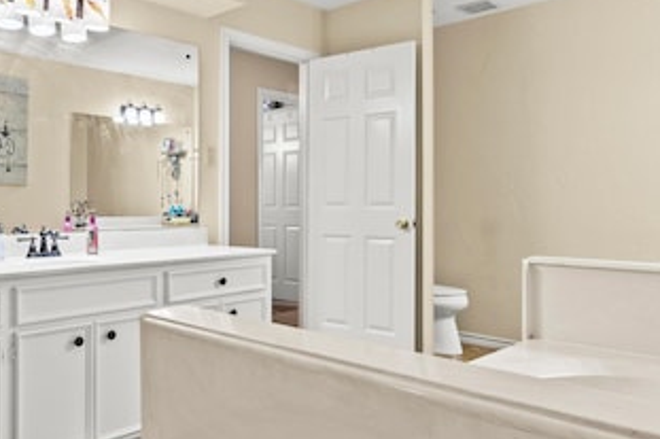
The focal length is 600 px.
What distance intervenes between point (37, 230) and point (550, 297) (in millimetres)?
2148

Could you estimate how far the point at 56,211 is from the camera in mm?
2727

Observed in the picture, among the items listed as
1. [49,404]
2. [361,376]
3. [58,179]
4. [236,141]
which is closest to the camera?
[361,376]

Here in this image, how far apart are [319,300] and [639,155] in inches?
84.2

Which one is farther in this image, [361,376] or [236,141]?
[236,141]

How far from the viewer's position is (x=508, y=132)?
14.2 feet

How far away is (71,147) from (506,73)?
9.79 feet

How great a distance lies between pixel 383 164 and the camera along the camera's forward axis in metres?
3.82

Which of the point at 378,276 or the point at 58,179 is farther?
the point at 378,276

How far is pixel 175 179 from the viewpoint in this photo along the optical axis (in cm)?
332

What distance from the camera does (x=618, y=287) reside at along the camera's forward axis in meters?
1.76

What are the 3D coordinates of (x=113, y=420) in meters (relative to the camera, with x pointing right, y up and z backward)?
(-0.89, -0.82, -2.40)

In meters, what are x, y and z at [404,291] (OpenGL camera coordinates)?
(0.43, -0.43, -3.73)

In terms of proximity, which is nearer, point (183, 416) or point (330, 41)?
point (183, 416)

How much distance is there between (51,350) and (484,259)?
3142 mm

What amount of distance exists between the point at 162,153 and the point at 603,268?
2300 mm

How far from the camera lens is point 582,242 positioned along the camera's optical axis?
159 inches

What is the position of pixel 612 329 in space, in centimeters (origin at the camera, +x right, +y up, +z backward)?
(76, -30, -177)

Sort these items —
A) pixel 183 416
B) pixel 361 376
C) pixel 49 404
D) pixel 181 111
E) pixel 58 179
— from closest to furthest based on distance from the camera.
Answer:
pixel 361 376 → pixel 183 416 → pixel 49 404 → pixel 58 179 → pixel 181 111

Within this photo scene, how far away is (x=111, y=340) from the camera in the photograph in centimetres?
238

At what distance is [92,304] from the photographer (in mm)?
2307

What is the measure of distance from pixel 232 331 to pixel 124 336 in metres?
1.75

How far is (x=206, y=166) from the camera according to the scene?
348cm
